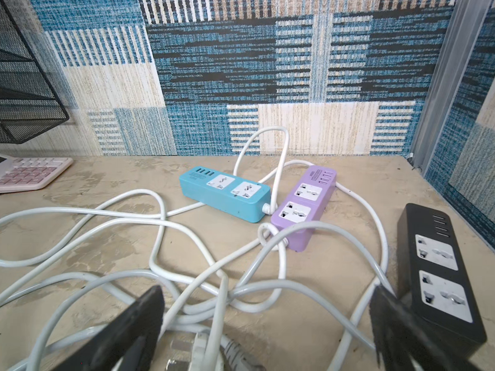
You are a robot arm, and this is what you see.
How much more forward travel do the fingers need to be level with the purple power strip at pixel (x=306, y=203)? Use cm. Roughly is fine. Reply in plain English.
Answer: It's 19 centimeters.
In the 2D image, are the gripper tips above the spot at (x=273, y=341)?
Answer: Yes.
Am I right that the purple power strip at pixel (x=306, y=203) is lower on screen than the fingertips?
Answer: No.
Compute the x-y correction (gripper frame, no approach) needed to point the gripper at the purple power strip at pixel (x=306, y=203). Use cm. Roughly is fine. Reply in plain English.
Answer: Move the gripper 5 centimeters to the right and 7 centimeters down.
